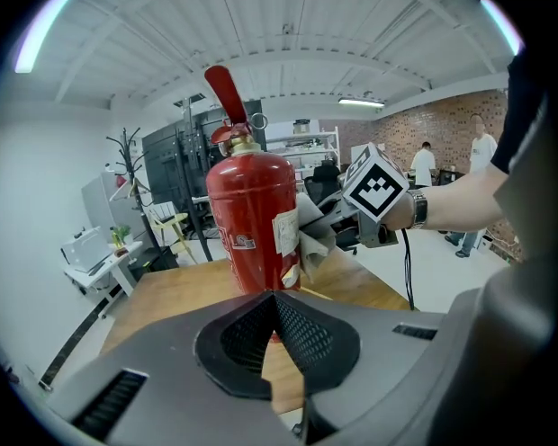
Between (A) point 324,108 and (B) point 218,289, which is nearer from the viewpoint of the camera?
(B) point 218,289

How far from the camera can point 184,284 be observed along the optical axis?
46.9cm

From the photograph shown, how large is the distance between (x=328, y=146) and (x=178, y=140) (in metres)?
3.42

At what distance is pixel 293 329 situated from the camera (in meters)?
0.08

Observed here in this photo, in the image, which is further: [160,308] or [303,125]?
[303,125]

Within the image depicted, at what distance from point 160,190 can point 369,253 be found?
2.43 meters

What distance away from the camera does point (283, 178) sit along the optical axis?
6.13 inches

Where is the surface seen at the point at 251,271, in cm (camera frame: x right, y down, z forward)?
(-3.8, 6.7, 18.0)

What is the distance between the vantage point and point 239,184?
5.41 inches

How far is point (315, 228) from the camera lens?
23.7 centimetres

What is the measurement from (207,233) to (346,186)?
127.0 centimetres

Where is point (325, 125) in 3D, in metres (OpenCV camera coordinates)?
(1.360, -2.788, 3.292)

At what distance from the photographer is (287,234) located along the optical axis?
0.17 meters

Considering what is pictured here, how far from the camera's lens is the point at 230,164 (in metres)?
0.14

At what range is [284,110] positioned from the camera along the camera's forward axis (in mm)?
2776

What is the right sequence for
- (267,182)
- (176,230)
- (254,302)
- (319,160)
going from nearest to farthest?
1. (254,302)
2. (267,182)
3. (176,230)
4. (319,160)

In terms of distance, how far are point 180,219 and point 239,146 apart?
74.49 inches
